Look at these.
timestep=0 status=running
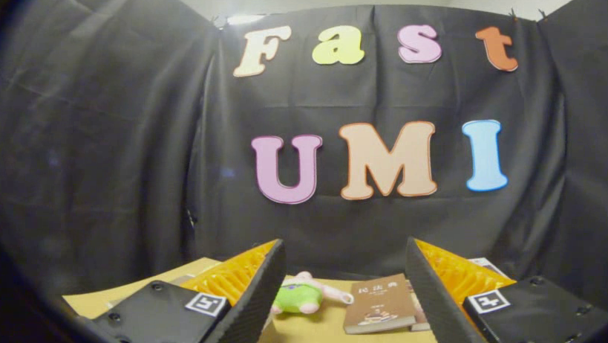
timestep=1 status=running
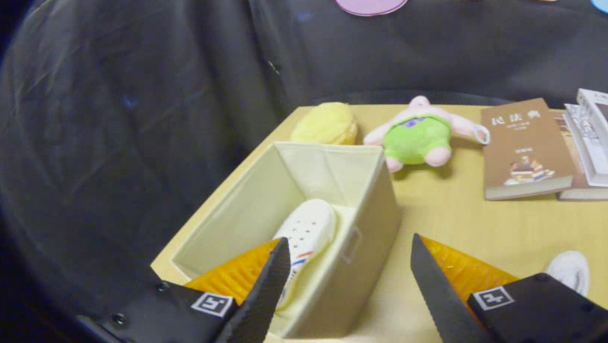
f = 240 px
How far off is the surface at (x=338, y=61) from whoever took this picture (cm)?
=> 78.2 centimeters
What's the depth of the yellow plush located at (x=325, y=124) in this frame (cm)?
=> 55.0 centimeters
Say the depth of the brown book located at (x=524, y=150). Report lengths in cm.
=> 29.9 centimeters
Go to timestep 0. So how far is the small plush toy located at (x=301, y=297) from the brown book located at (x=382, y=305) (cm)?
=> 20.5 centimeters
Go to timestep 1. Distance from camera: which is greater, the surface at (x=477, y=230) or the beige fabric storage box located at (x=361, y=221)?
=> the surface at (x=477, y=230)
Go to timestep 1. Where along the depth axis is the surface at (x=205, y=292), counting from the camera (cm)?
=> 8.3 centimeters
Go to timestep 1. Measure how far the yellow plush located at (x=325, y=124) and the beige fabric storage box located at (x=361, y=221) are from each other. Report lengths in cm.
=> 35.7 centimeters
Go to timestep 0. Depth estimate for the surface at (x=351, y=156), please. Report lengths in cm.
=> 95.1 centimeters
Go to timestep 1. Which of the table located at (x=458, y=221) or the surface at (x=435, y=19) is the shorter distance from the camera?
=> the table located at (x=458, y=221)
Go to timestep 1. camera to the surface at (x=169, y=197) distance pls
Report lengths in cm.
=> 77.5 centimeters
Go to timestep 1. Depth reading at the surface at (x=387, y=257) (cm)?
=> 34.8 centimeters
